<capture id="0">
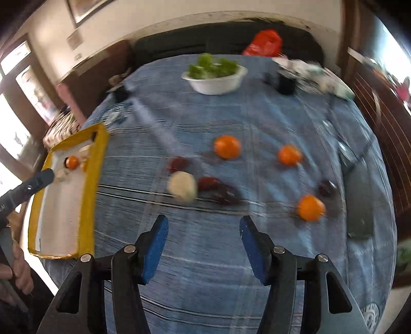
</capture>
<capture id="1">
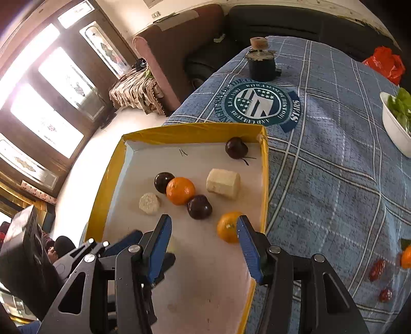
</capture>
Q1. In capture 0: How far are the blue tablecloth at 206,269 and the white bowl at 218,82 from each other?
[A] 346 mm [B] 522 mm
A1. [A]

